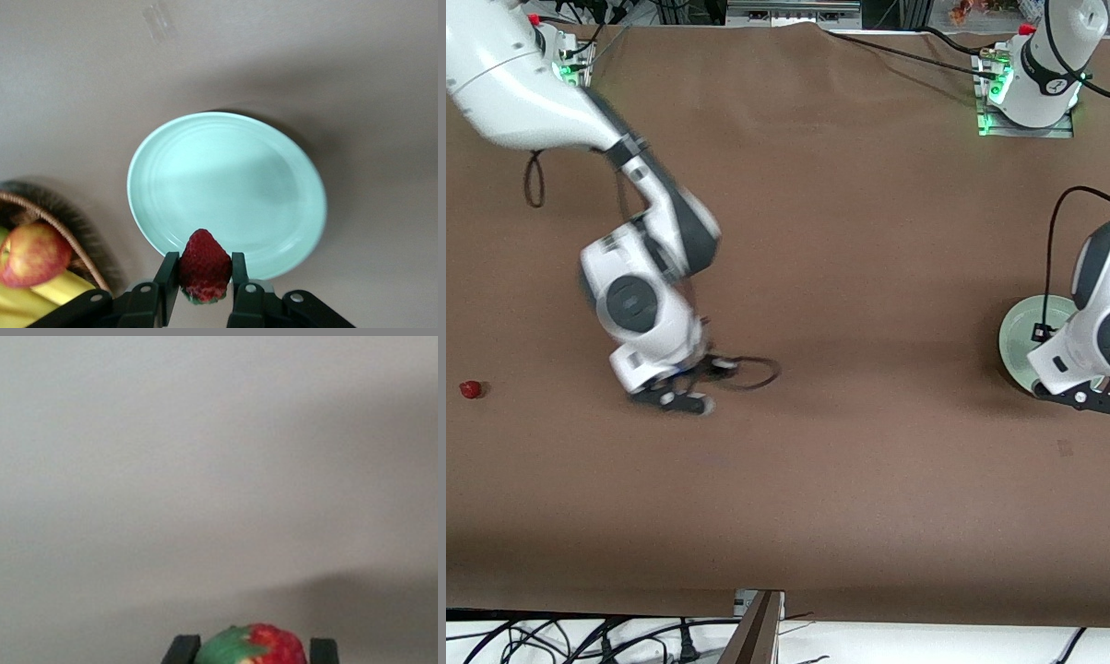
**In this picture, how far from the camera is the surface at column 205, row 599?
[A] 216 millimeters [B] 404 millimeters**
[A]

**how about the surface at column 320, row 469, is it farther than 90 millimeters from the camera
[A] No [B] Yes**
[B]

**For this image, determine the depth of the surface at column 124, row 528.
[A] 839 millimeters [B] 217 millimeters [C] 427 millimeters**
[B]

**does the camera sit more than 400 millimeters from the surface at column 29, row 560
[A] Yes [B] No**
[B]

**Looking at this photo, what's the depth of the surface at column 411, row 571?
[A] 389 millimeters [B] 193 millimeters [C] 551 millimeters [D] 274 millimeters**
[B]

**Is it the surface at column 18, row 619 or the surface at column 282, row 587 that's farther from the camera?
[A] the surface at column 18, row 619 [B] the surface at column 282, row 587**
[A]

